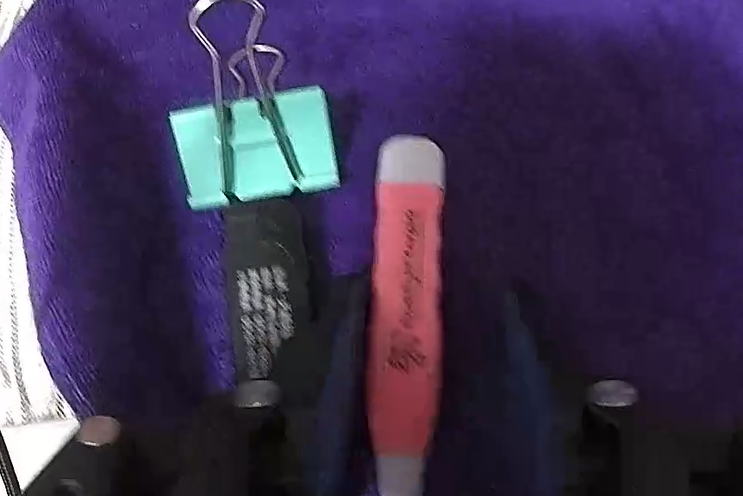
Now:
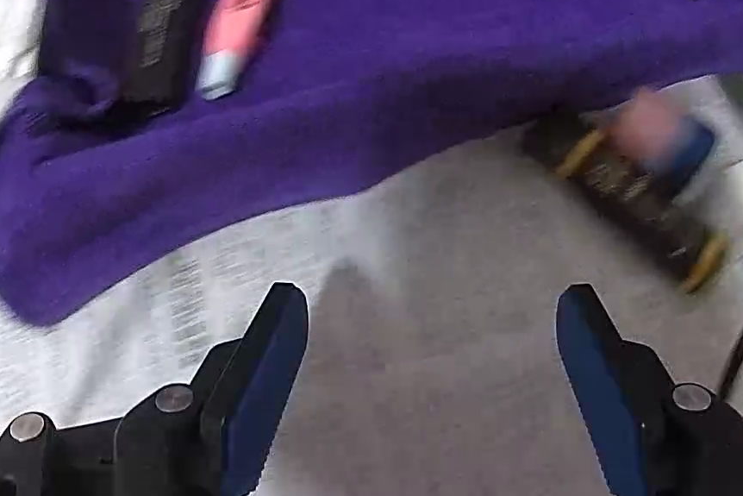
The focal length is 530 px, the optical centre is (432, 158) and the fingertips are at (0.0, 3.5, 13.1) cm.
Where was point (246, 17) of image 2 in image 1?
[422, 389]
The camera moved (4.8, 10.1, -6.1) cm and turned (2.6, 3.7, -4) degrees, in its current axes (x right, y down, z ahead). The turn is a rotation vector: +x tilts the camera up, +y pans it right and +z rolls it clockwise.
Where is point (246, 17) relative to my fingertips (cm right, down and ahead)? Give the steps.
In image 1: (422, 389)
Lens distortion: significant, but it mostly cancels in the depth
With the camera's turn undone = (422, 389) rotated by (-2.6, -3.7, 4) degrees = (370, 417)
Parallax in y = 417 - 17 = 400 px
Pixels from centre = 417 - 158 = 259 px
Depth = (focal length · move down - pixels from centre · move ahead) / parallax = (530 · 10.1 - 259 · (-6.1)) / 400 = (5353 - (-1579.9)) / 400 = 6932.9 / 400 = 17.3 cm
Right of the camera ≈ -6.5 cm
Down from the camera ≈ -4.9 cm
From the fingertips = (right, down, depth) - fingertips = (-6.5, -4.9, 17.3) - (0.0, 3.5, 13.1) = (-6.5, -8.4, 4.2) cm
Between the fingers? no
